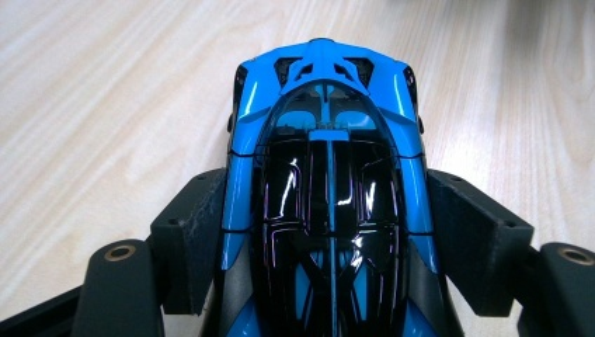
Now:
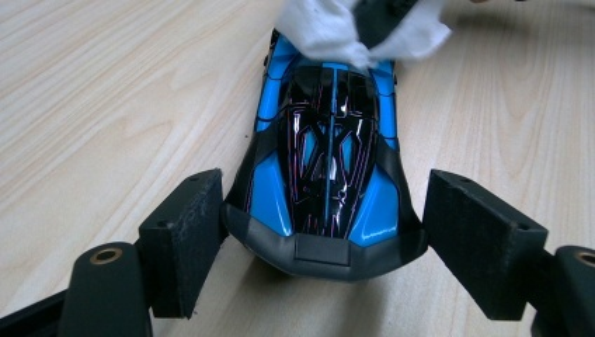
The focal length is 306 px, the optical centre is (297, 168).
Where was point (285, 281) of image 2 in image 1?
out of view
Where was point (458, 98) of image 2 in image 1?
[499, 143]
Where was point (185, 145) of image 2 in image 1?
hidden
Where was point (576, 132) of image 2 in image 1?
out of view
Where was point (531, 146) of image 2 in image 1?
out of view
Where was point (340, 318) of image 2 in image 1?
out of view
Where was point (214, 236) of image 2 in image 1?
on the gripper
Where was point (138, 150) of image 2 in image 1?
hidden
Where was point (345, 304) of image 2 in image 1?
out of view
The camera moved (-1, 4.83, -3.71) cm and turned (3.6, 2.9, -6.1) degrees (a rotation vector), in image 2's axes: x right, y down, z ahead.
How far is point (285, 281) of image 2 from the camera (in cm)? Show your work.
Same point in image 1: out of view, so can't triangulate
Estimated depth ≈ 12.1 cm
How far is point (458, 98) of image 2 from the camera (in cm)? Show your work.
Same point in image 1: (499, 143)
Lens distortion: small
Corrected for the turn = (499, 143) rotated by (-3.6, -2.9, 6.1) degrees = (478, 183)
Disparity in y = 183 - 98 = 85 px
Pixels from centre = 183 - 168 = 15 px
Depth = (focal length × move down - pixels from centre × move ahead) / disparity = (306 × 4.83 - 15 × (-3.71)) / 85 = (1477.98 - (-55.65)) / 85 = 1533.63 / 85 = 18.0 cm
